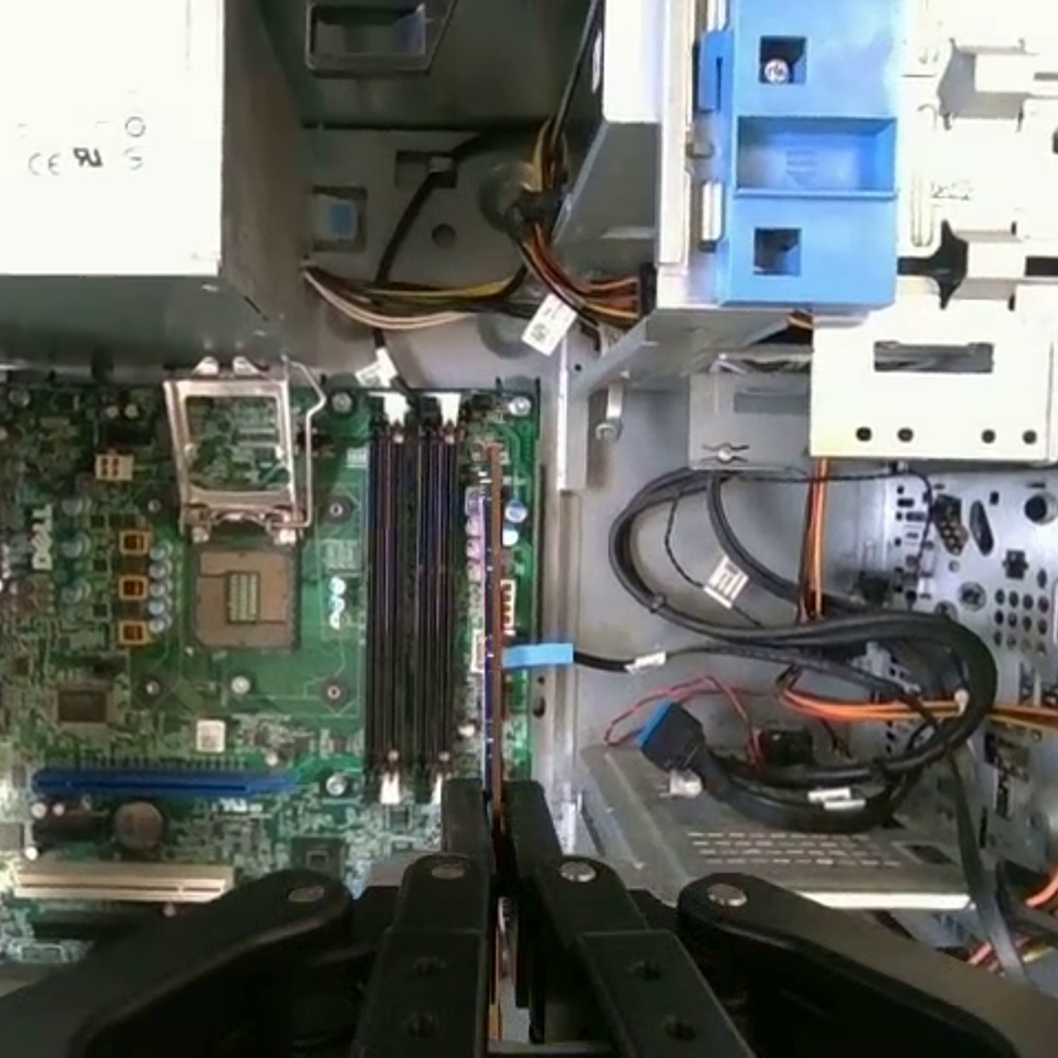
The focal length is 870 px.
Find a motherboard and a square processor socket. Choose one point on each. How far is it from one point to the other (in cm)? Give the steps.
Motherboard: at (243, 688), depth ≈ 35.7 cm
Square processor socket: at (247, 589), depth ≈ 35.8 cm
Offset across the image ≈ 4.1 cm
Depth offset = 35.8 − 35.7 = 0.1 cm
Distance = √(offset across the image² + depth offset²) = √(4.1² + 0.1²) = 4.1 cm
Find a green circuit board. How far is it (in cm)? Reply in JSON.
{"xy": [155, 649], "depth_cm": 36.0}
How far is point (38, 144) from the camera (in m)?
0.210
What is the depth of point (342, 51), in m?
0.212
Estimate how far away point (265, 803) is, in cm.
36.3
